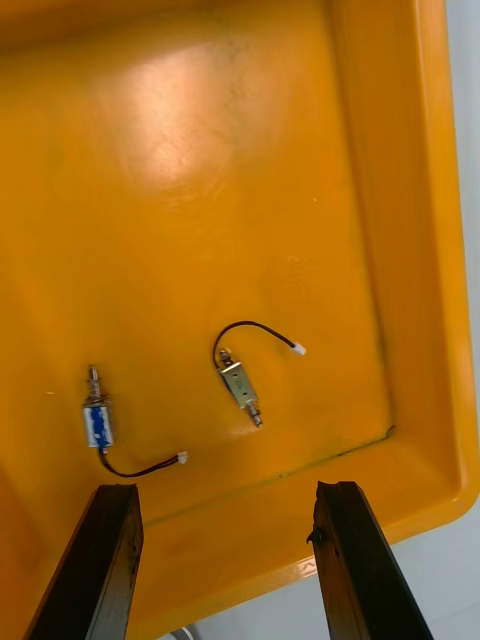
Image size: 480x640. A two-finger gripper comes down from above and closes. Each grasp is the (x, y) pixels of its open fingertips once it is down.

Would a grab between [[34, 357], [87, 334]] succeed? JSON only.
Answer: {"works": false, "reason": "misses"}

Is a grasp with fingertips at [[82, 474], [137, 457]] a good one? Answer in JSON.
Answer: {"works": false, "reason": "slips"}

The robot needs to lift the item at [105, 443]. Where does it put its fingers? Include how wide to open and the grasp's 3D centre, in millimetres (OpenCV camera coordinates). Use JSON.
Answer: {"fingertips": [[69, 423], [129, 412]], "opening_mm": 38, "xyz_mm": [-83, 69, 250]}

